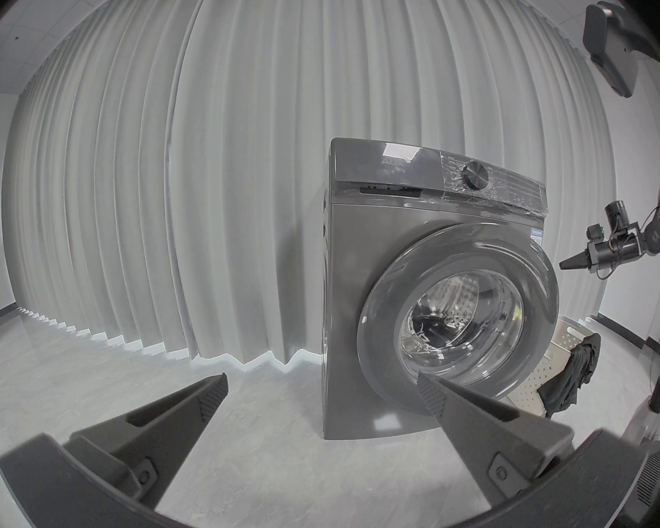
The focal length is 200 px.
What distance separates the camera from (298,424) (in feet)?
1.982

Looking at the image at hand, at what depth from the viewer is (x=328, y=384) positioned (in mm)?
465

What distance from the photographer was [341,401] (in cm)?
48.1

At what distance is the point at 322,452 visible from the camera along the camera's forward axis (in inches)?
19.60

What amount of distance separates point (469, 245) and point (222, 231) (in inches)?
31.31

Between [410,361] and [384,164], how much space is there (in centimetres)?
47.8

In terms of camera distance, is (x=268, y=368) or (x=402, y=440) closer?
(x=402, y=440)

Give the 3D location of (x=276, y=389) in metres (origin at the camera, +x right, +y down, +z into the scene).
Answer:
(-0.226, 0.541, 0.767)

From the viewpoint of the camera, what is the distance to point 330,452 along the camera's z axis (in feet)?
1.639

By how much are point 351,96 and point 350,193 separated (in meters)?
0.711

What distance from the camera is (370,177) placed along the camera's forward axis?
0.350 m

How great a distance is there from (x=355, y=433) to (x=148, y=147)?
1.404 m

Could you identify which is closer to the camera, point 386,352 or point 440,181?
point 440,181

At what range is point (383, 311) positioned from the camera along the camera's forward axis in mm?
390

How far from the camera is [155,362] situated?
790 millimetres

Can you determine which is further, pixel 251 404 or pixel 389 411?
pixel 251 404

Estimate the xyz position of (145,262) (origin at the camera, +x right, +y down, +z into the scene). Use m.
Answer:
(-0.918, -0.021, 0.781)
